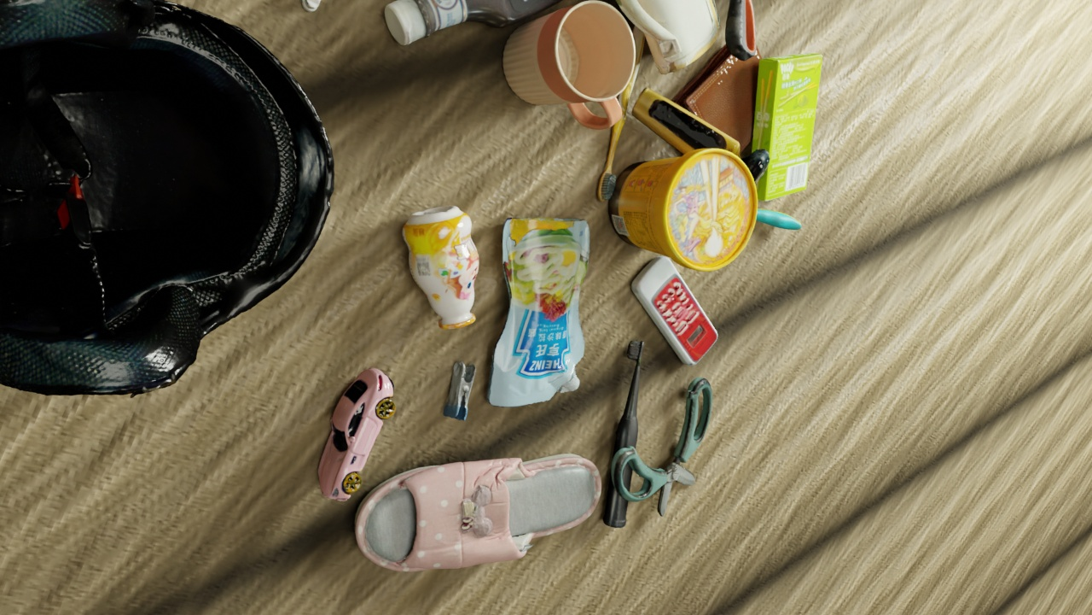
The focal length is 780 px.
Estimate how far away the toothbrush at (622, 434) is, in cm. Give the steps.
Edge pixels: (639, 340), (613, 527)
Actual size parallel to the image plane ≈ 21.2 cm
Size in pixels = √((639 − 613)² + (527 − 340)²) = 189 px
Distance from the camera = focal length × actual size ÷ size in pixels = 780 × 21.2 ÷ 189 = 87.5 cm
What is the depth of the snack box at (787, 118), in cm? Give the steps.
Edge pixels: (791, 55), (778, 197)
Actual size parallel to the image plane ≈ 16.3 cm
Size in pixels = √((791 − 778)² + (197 − 55)²) = 143 px
Distance from the camera = focal length × actual size ÷ size in pixels = 780 × 16.3 ÷ 143 = 88.9 cm
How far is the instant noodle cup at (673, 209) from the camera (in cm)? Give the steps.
Edge pixels: (608, 209), (758, 209)
Actual size parallel to the image plane ≈ 15.4 cm
Size in pixels = 758 − 608 = 150 px
Distance from the camera = focal length × actual size ÷ size in pixels = 780 × 15.4 ÷ 150 = 80.1 cm
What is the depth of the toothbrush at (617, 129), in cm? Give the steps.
Edge pixels: (641, 33), (602, 201)
Actual size parallel to the image plane ≈ 17.8 cm
Size in pixels = √((641 − 602)² + (201 − 33)²) = 172 px
Distance from the camera = focal length × actual size ÷ size in pixels = 780 × 17.8 ÷ 172 = 80.7 cm
